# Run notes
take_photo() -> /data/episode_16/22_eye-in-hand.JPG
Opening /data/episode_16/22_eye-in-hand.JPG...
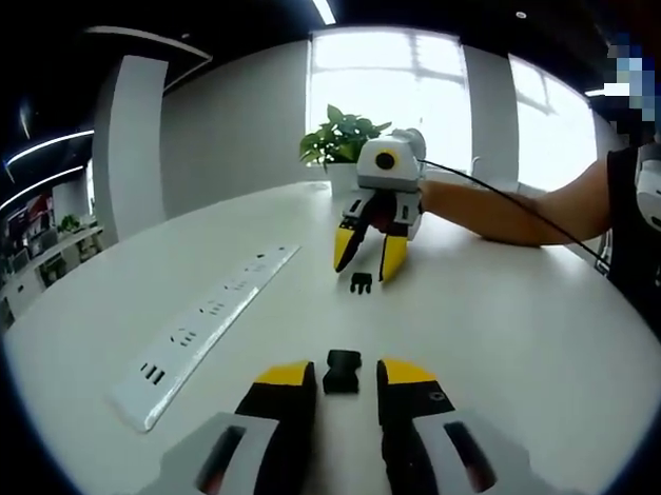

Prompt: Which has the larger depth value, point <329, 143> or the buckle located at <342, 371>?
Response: point <329, 143>

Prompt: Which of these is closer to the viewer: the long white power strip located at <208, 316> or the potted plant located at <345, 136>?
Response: the long white power strip

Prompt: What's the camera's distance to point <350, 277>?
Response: approximately 233mm

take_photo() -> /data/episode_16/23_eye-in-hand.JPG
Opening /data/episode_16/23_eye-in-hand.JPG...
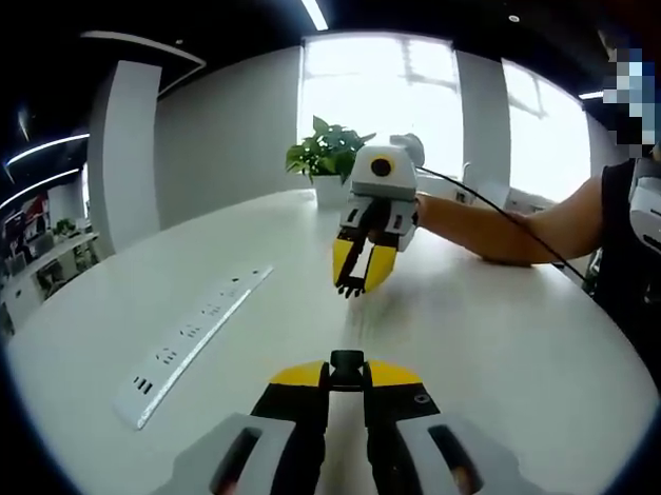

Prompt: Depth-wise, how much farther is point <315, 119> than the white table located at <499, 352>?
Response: approximately 663mm

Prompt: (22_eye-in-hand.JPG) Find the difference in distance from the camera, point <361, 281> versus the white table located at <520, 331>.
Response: approximately 91mm

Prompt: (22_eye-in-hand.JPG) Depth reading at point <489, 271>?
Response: approximately 230mm

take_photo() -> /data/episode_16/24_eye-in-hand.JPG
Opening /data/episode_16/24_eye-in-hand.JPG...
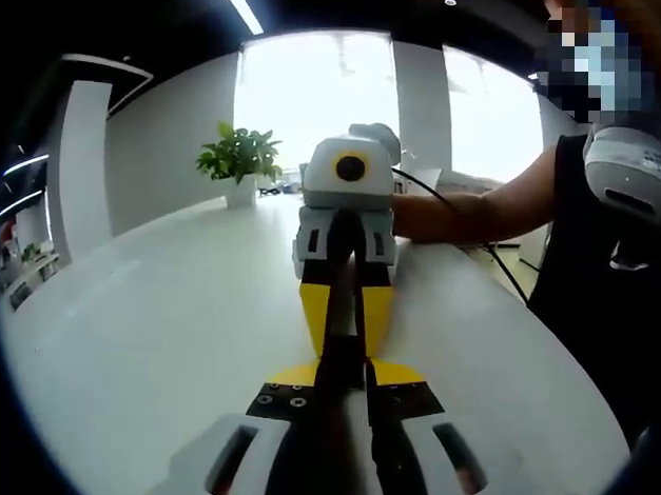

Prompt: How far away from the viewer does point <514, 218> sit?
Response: approximately 271mm

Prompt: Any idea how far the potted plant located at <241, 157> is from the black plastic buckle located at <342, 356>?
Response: approximately 835mm

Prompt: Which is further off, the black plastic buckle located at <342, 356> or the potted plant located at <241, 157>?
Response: the potted plant

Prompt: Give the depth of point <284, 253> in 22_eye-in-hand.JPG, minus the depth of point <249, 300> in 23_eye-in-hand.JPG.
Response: 43mm

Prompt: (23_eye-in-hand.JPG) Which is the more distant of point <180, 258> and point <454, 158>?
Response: point <454, 158>

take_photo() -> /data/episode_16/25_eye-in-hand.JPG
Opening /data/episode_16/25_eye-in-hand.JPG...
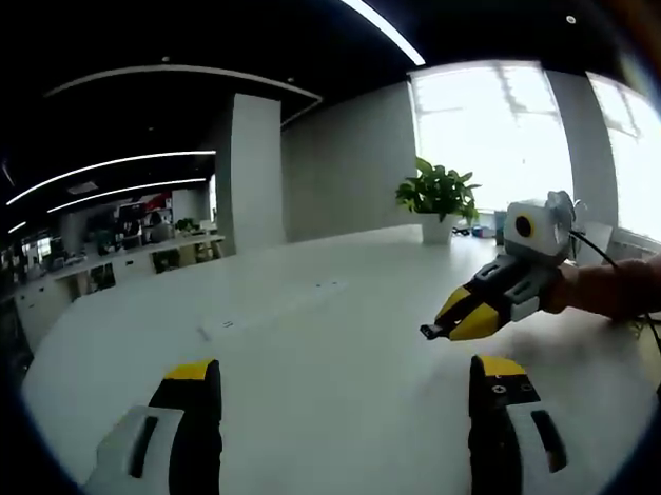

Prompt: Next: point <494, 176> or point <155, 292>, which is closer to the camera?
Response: point <155, 292>

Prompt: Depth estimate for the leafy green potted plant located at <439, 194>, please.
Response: approximately 775mm

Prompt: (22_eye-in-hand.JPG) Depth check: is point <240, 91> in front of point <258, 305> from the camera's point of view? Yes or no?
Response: no

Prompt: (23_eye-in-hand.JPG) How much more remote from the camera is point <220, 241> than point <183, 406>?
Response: approximately 382mm

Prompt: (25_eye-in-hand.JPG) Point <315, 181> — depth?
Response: approximately 3302mm

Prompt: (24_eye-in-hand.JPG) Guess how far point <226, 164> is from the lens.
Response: approximately 713mm

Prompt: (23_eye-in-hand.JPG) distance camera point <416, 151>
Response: approximately 246mm

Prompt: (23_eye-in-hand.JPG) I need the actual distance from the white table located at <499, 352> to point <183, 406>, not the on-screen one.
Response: approximately 280mm

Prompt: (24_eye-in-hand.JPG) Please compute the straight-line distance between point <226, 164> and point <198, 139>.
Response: approximately 1971mm

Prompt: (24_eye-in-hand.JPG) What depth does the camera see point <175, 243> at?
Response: approximately 418mm

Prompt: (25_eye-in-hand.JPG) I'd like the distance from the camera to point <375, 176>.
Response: approximately 2613mm

